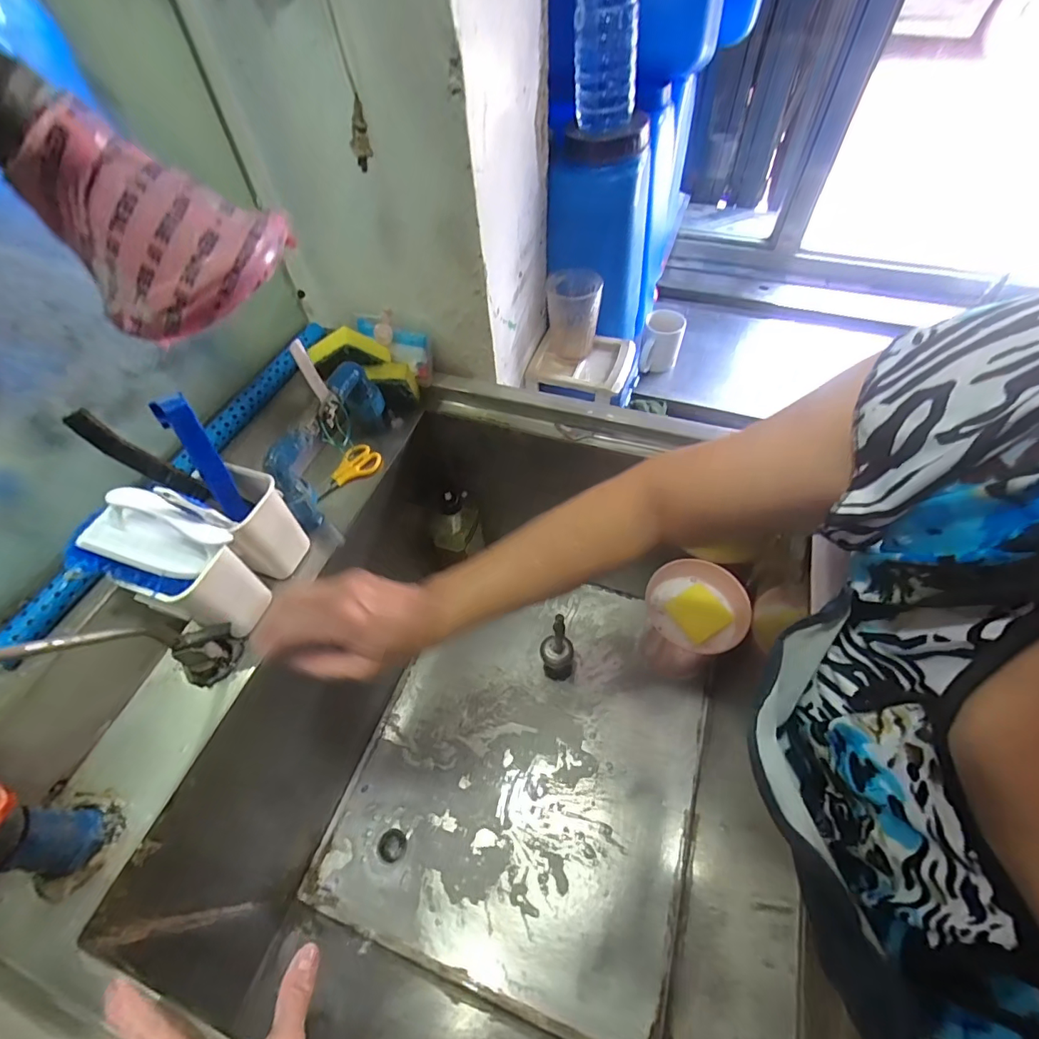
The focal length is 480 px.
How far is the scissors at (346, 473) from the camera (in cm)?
61.0
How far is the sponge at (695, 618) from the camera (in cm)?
73.5
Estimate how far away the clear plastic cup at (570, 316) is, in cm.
79.9
